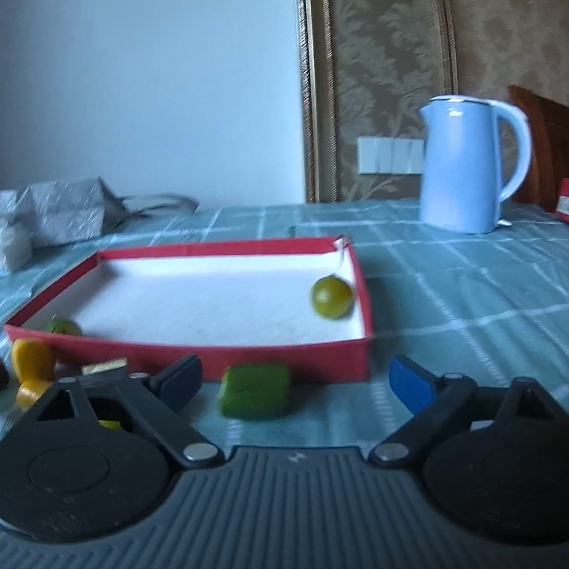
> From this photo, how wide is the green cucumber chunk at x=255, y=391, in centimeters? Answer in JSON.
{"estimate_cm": 4}
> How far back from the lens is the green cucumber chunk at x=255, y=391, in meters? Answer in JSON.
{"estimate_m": 0.17}
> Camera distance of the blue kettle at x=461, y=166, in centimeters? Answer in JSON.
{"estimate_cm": 46}
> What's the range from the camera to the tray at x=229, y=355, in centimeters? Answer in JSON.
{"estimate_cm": 19}
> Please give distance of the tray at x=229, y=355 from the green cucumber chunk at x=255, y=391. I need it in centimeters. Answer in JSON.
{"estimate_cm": 3}
